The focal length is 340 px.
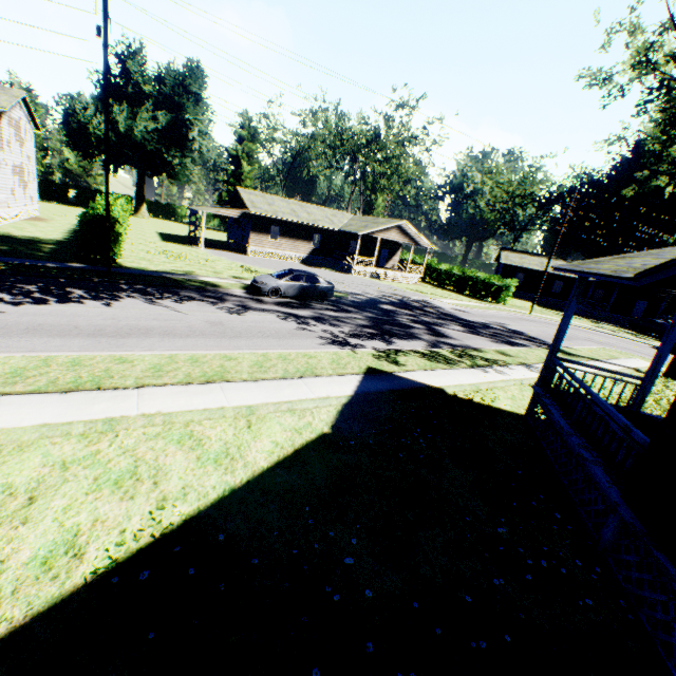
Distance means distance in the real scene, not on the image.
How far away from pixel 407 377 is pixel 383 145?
56026 millimetres

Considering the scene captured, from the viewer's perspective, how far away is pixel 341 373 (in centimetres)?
1063

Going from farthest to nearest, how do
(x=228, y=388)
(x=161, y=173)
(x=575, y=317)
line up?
(x=161, y=173)
(x=575, y=317)
(x=228, y=388)

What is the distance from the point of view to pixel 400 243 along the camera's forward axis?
4475cm

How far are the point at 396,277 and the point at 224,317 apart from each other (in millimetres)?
27872

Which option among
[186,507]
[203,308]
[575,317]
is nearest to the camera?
[186,507]

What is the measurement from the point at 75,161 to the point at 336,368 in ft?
295

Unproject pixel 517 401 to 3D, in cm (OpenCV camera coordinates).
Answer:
(606, 216, 1144)

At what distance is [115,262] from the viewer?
742 inches

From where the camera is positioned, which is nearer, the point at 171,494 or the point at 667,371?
the point at 171,494

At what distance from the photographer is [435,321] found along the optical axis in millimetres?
21672

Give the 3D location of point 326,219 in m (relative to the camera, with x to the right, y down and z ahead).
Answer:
(-1.30, -13.96, 39.72)

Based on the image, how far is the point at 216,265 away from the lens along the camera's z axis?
85.8 feet

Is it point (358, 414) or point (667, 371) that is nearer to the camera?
point (358, 414)

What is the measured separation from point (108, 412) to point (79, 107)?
63178 mm

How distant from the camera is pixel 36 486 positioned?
16.0 ft

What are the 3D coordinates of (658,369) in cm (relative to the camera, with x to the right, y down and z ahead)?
(863, 84, 910)

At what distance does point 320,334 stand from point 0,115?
1201 inches

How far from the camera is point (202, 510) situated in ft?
16.5

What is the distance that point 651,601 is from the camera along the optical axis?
502 cm

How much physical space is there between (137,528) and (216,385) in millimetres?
4146

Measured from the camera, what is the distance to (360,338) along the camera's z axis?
15.0m

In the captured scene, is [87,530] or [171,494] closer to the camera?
[87,530]
